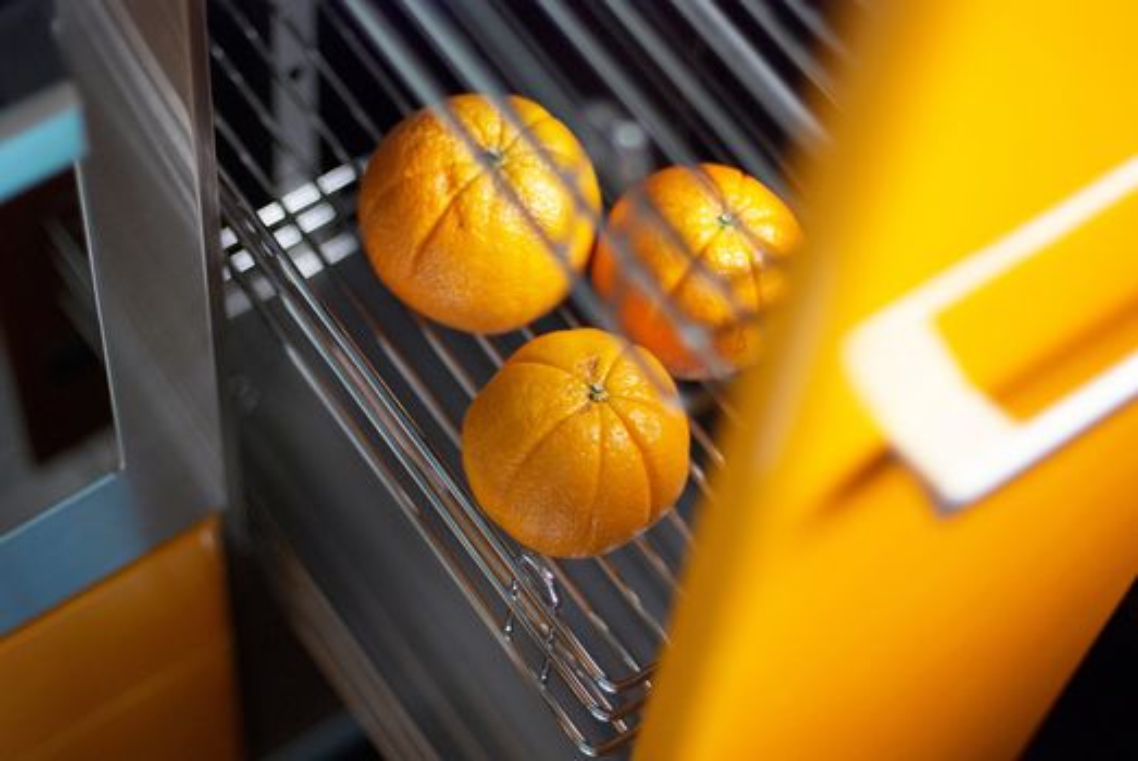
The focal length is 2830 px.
Looking at the orange @ (479, 214) and the point at (941, 144), the camera sits closer to the point at (941, 144).
The camera depth at the point at (971, 309) is 67.2 cm.
The camera sees the point at (364, 612) at a depth of 103.3 cm.
The point at (162, 638) lies at roughly 106.8 cm from the camera.
The point at (162, 638) and the orange @ (479, 214) are 23.8 cm apart.
